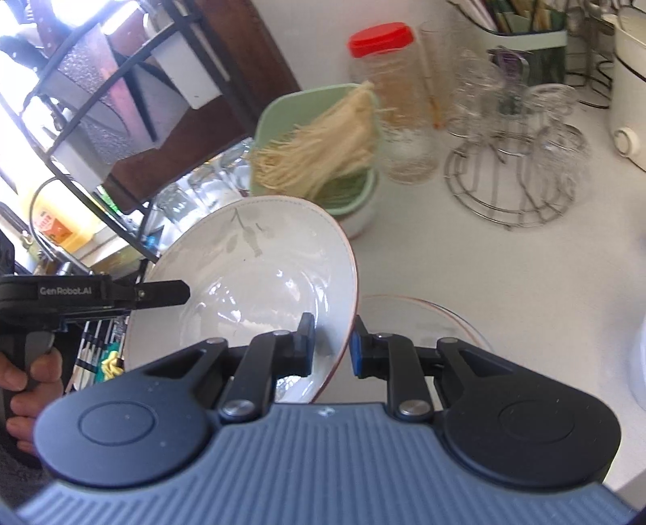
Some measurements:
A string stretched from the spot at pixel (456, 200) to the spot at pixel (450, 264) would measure 86 mm.
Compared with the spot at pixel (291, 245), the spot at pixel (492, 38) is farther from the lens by 103 mm.
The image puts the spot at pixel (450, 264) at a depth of 281 mm.
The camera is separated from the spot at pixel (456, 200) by 321 mm.
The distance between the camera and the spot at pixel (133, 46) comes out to 227 mm.
